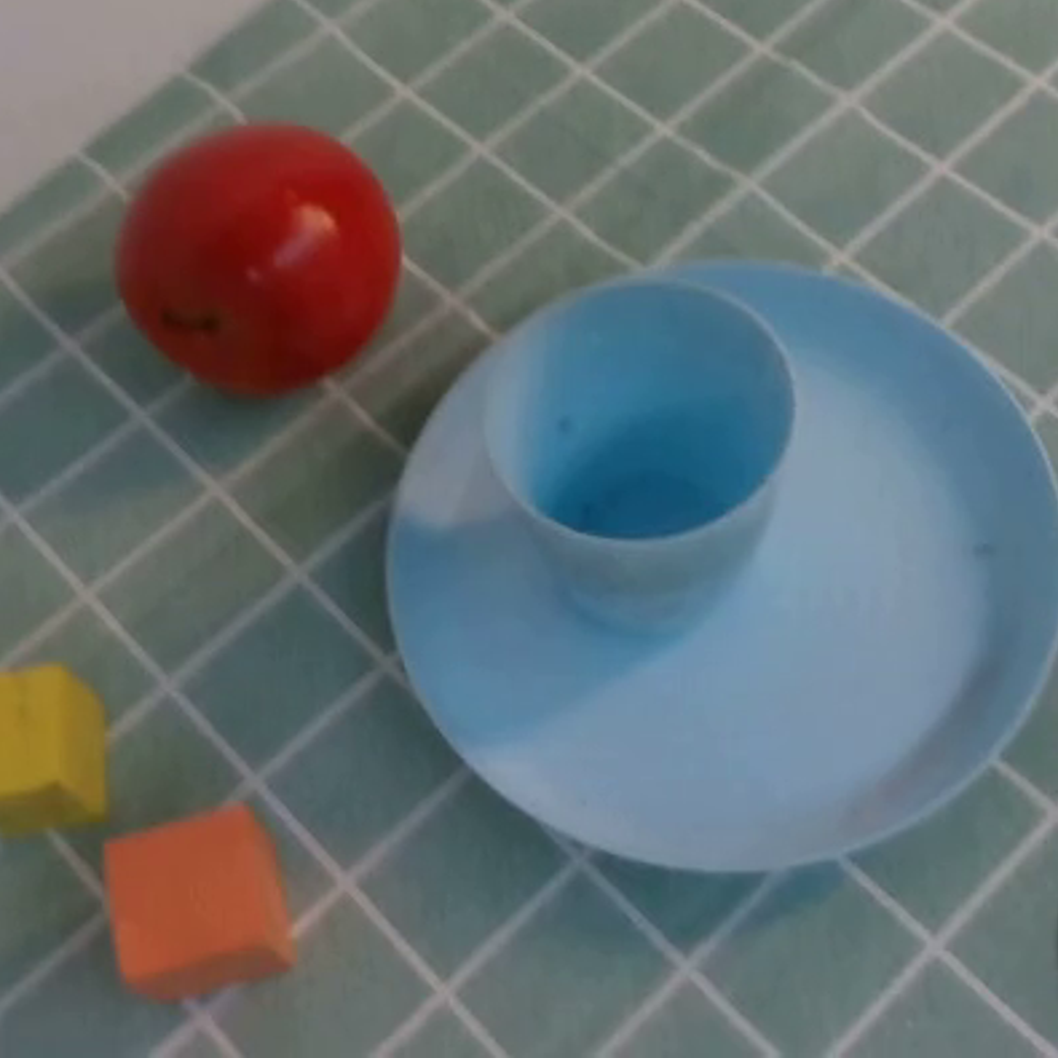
Question: If this photo were rotated 90 degrees clockwise, would the orange block at <196, 901> be above or below the yellow block at <17, 745>?
Answer: Below.

Question: Dragging the yellow block at <17, 745> to the right in the image: away from the centre or toward the centre?
Answer: Toward the centre.

Question: Would swinging the camera left bring the plate at <885, 606> closer to the middle of the image?
Answer: No.

